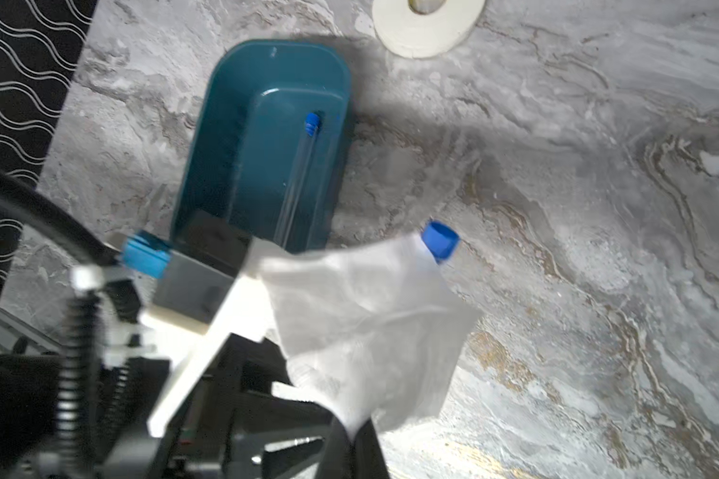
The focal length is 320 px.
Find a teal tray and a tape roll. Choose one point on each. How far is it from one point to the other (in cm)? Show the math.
Teal tray: at (277, 80), depth ≈ 37.9 cm
Tape roll: at (413, 34), depth ≈ 34.8 cm
Gap across the image ≈ 16.0 cm
Depth gap = 37.9 - 34.8 = 3.1 cm
Total distance = √(gap across the image² + depth gap²) = √(16.0² + 3.1²) = 16.3 cm
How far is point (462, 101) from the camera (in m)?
0.336
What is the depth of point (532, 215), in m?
0.304
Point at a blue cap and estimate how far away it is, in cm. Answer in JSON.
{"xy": [311, 124], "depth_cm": 36.4}
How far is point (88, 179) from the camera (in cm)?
46.7
